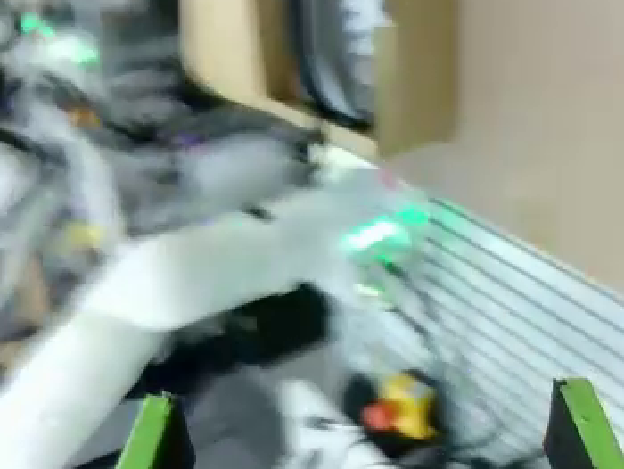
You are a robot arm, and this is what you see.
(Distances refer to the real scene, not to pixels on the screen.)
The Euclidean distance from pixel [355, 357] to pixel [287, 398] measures 6.4 in.
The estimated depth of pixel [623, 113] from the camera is 15.2 in.
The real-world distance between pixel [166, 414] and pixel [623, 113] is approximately 14.4 in.
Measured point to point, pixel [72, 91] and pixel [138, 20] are 14.5 in apart.
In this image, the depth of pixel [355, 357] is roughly 44.5 in.
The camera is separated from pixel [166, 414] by 5.1 in.
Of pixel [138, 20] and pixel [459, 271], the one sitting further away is pixel [138, 20].
